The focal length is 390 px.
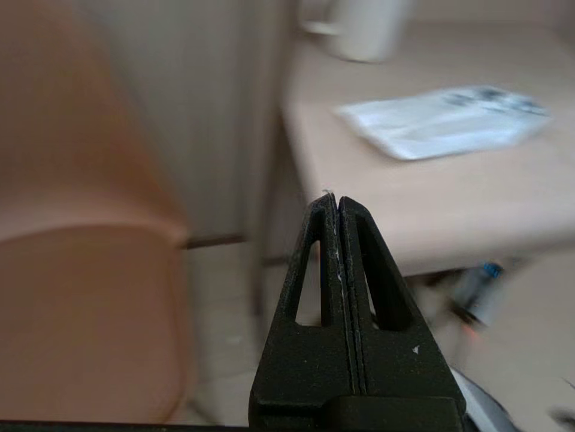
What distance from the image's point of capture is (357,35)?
50.5 cm

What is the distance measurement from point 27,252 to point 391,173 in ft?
1.970

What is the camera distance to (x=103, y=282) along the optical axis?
642 millimetres

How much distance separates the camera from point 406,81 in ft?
1.600

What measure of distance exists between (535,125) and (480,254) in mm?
192

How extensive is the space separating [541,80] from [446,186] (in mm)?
249

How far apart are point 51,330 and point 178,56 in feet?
1.475

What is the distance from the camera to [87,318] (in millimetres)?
611

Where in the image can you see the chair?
[38,210]

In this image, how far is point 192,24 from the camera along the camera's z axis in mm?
536

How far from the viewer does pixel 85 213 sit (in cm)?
68.3

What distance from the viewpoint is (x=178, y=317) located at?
0.624 metres

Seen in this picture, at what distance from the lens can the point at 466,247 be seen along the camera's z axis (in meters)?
0.382

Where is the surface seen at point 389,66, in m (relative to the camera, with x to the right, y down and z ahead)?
(0.133, -0.193, 0.503)

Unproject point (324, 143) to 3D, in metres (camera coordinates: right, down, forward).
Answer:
(0.040, -0.076, 0.413)

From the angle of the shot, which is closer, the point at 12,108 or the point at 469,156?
the point at 469,156

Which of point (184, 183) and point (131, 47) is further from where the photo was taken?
point (184, 183)

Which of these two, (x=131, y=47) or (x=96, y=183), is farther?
(x=96, y=183)
